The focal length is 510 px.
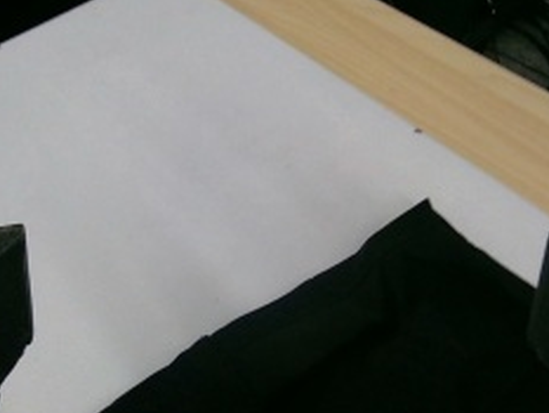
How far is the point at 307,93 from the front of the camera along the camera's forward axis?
265 mm

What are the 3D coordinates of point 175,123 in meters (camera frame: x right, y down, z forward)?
(-0.049, -0.041, 0.250)

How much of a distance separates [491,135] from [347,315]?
0.489 ft

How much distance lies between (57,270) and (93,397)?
0.06 meters

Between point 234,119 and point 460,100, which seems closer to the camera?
point 234,119

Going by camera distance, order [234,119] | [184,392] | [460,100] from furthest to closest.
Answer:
1. [460,100]
2. [234,119]
3. [184,392]

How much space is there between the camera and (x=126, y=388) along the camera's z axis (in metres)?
0.18

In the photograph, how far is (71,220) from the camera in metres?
0.21

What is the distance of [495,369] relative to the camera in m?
0.18

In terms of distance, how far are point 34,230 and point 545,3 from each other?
154.4cm

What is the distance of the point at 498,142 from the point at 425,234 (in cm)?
10.4

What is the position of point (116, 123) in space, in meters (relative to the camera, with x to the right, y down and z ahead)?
(-0.079, -0.041, 0.249)

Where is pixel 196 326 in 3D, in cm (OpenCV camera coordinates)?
(-2.9, 4.5, 19.0)

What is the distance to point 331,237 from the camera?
0.21 meters

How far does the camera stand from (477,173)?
238 mm

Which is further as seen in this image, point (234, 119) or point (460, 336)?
point (234, 119)

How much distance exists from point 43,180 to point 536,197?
0.23 m

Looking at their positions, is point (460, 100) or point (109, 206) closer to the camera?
point (109, 206)

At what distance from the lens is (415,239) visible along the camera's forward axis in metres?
0.20

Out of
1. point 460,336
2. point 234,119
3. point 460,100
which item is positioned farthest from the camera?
point 460,100

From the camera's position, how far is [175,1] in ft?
1.01

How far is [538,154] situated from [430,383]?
0.15 m

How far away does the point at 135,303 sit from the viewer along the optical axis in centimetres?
19.4
